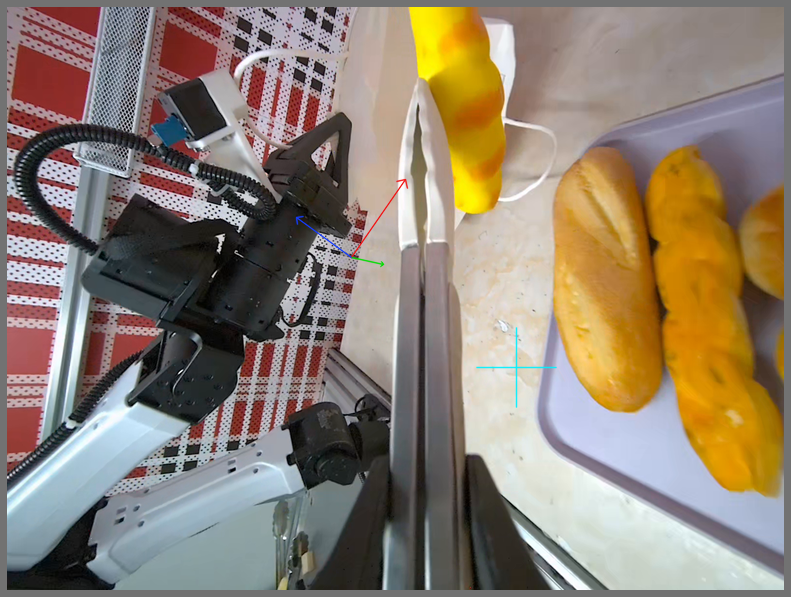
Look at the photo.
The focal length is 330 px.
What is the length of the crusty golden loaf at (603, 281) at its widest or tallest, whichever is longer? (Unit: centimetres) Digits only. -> 19.3
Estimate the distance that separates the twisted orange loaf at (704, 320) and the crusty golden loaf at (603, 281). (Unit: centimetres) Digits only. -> 5.9
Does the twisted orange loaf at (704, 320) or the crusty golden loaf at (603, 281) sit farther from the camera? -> crusty golden loaf
